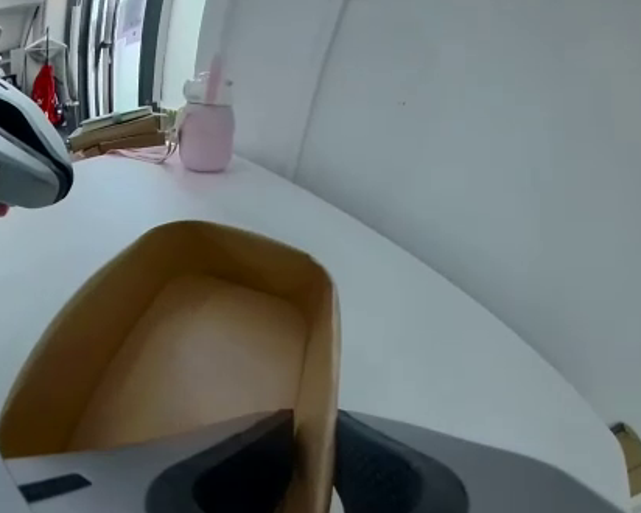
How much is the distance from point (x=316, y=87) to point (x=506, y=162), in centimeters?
37.4

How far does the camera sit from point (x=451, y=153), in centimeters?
36.8

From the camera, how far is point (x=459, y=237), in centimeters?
40.9

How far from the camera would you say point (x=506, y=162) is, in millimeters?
328

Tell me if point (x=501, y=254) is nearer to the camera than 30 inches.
Yes.

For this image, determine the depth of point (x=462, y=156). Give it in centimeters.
36.1

